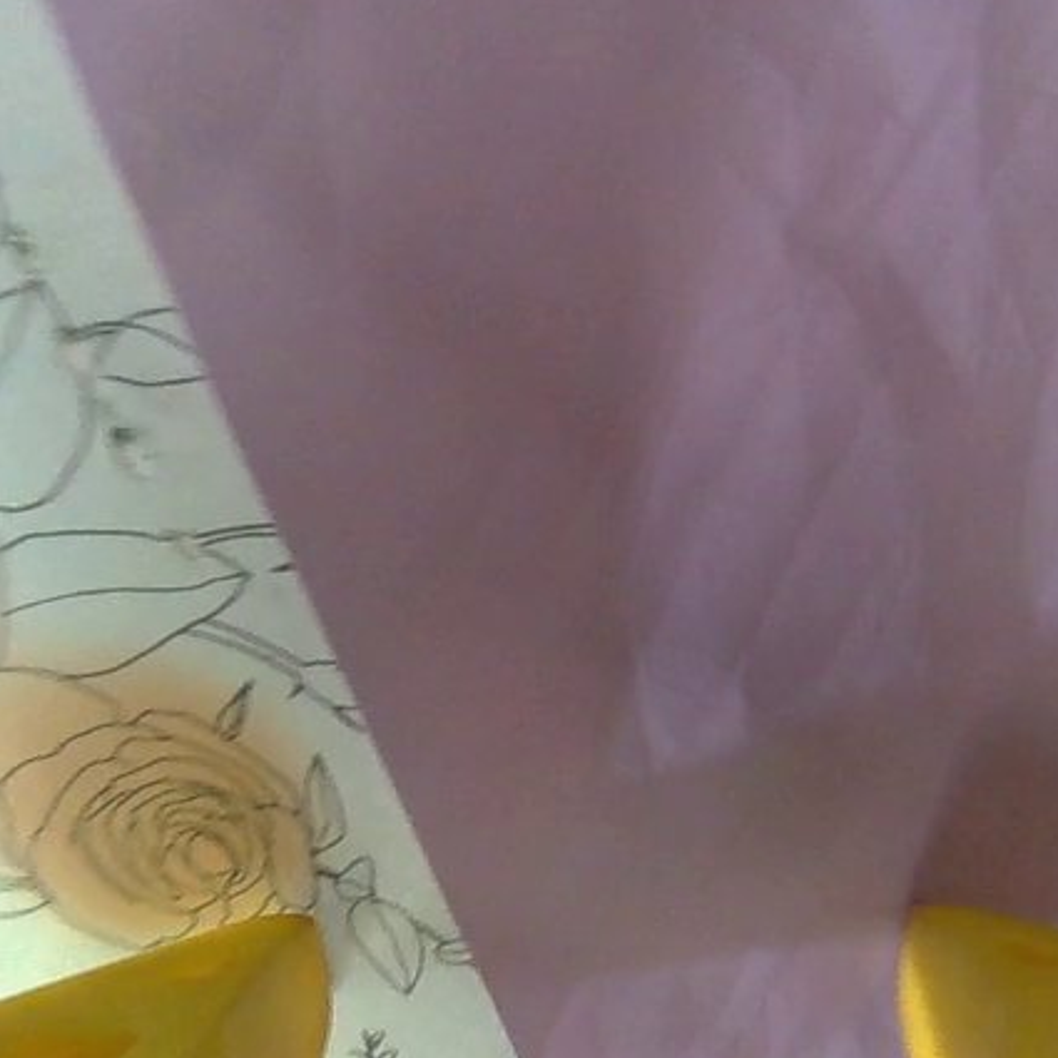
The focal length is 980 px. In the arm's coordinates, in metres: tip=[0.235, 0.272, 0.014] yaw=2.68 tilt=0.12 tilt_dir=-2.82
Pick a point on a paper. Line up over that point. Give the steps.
Paper: pixel (83, 738)
Where the gripper would land: (611, 934)
Gap right in the picture ≈ -0.045 m
Gap up in the picture ≈ 0.026 m
Picture right, in the arm's axes = (cos(yaw), sin(yaw)) = (cos(2.68), sin(2.68)) = (-0.895, 0.445)
Picture up, in the arm's axes = (-sin(yaw), cos(yaw)) = (-0.445, -0.895)
Move = gap right × picture right + gap up × picture up = -0.045 × (-0.895, 0.445) + 0.026 × (-0.445, -0.895) = (0.029, -0.043) m
Target = tip + move = (0.235, 0.272) + (0.029, -0.043) = (0.264, 0.229) m
Length of the move = √(0.029² + (-0.043)²) = 0.052 m
Lined up already (within 0.02 m)? 0.052 ≥ 0.02, so no
